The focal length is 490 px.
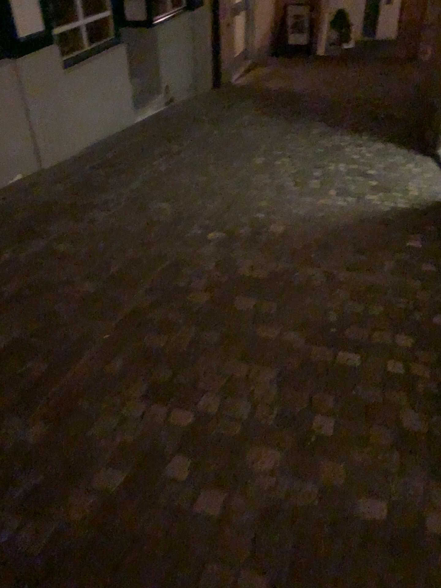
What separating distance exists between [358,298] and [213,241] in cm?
94

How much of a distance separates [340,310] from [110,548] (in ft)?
4.70

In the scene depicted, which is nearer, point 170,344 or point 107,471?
point 107,471

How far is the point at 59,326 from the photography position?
2092 millimetres

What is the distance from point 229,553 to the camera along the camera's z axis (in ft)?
4.12

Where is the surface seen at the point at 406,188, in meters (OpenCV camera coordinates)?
(1.47, -0.78, 3.83)

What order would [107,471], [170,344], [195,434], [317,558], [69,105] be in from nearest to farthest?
[317,558] < [107,471] < [195,434] < [170,344] < [69,105]

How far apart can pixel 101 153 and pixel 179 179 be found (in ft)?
3.01

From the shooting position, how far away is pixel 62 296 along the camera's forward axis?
2.29m

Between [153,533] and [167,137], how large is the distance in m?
4.13

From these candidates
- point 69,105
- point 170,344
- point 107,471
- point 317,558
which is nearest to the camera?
point 317,558

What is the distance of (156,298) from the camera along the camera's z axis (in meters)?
2.32

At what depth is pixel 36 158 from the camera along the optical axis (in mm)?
3635

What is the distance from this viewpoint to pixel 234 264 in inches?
104

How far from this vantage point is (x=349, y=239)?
2.96 m

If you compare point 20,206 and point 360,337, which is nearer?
point 360,337

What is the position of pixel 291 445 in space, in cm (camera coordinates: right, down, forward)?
(23, 50, 156)

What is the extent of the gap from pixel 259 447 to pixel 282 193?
7.99 ft

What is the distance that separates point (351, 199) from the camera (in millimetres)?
3566

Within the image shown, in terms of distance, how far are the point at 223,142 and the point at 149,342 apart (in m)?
3.20

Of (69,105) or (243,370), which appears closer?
(243,370)

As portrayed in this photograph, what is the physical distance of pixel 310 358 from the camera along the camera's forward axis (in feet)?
6.42

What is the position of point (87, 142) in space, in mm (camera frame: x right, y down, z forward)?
(-1164, -1279, 4293)
